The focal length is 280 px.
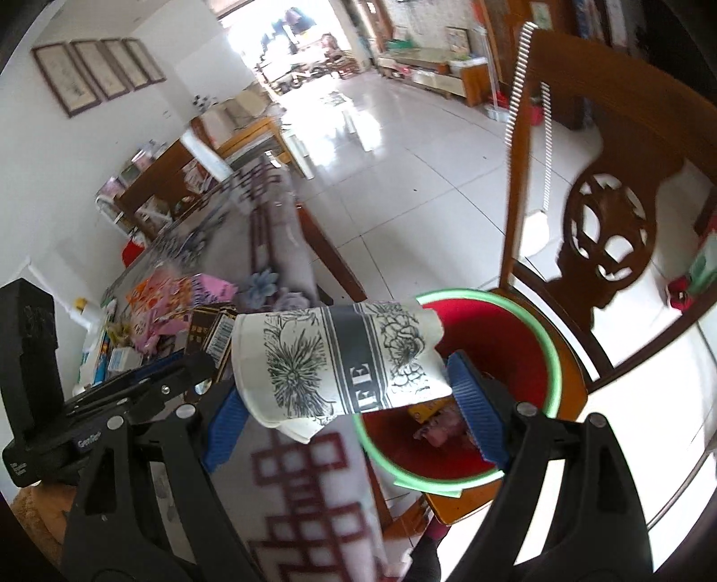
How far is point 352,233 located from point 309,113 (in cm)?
115.0

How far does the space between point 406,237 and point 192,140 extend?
1023 millimetres

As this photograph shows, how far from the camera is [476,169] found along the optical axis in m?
1.408

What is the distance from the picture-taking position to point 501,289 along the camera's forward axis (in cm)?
57.6

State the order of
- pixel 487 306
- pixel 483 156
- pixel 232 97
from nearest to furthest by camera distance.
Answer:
pixel 487 306
pixel 483 156
pixel 232 97

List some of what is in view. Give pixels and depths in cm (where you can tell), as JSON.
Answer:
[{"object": "crushed paper cup", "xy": [341, 358], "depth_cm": 9.5}, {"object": "red bin", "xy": [507, 340], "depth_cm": 32.4}, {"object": "wooden chair", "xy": [628, 223]}, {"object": "wrappers", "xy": [179, 295], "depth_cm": 33.6}]

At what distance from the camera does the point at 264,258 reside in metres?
0.396

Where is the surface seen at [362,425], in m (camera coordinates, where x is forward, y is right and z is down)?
(0.273, 0.007, 0.158)

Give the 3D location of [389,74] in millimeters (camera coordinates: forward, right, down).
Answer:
(2838, 428, -2686)

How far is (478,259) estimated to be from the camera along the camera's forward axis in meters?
1.102

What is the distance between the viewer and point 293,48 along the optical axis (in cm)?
360.9

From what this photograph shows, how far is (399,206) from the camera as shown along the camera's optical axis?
57.47 inches

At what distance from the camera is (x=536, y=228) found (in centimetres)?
48.4

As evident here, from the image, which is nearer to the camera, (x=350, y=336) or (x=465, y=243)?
(x=350, y=336)

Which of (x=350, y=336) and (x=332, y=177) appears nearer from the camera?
(x=350, y=336)

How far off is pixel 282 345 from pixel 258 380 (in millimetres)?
16

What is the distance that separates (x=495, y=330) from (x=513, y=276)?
26.5cm

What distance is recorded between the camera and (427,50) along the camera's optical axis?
214.1cm
